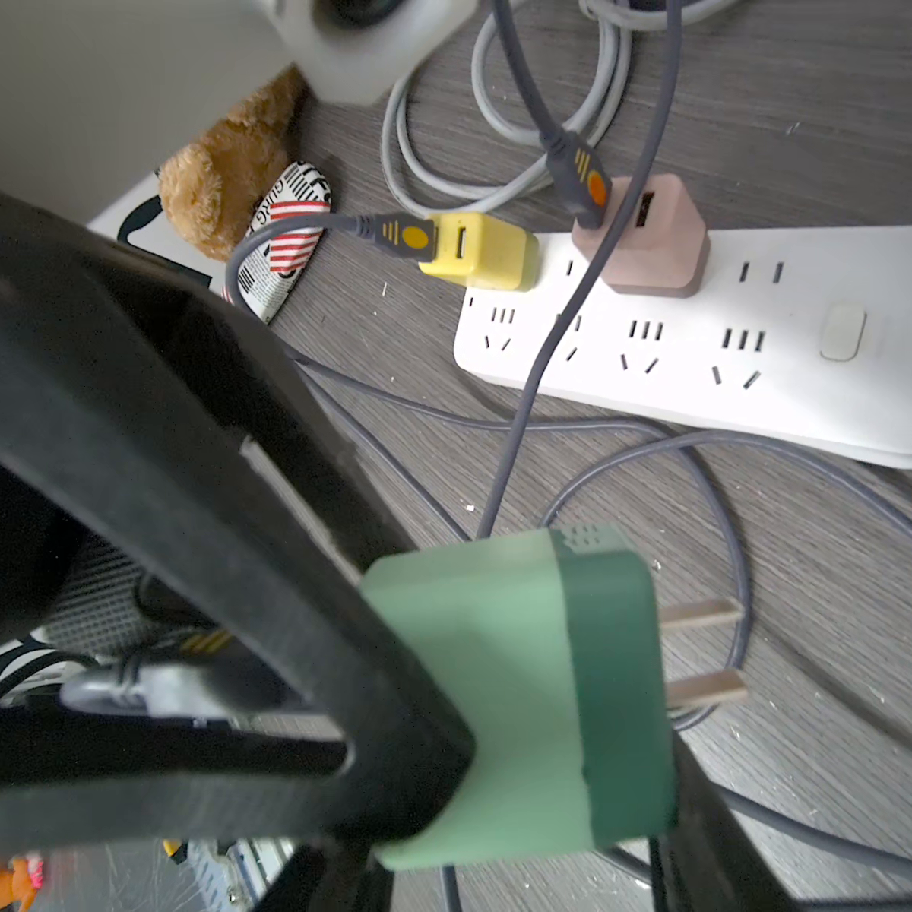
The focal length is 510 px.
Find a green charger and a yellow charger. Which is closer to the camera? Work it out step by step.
Green charger: at (526, 619), depth ≈ 6.8 cm
Yellow charger: at (486, 248), depth ≈ 22.5 cm
Comparison: 6.8 < 22.5
Answer: green charger
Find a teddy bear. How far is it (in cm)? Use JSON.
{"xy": [222, 172], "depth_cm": 41.0}
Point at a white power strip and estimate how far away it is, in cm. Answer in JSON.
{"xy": [824, 343], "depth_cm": 18.1}
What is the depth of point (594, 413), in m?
0.267
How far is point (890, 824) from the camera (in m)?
0.183
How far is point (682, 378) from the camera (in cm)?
21.2
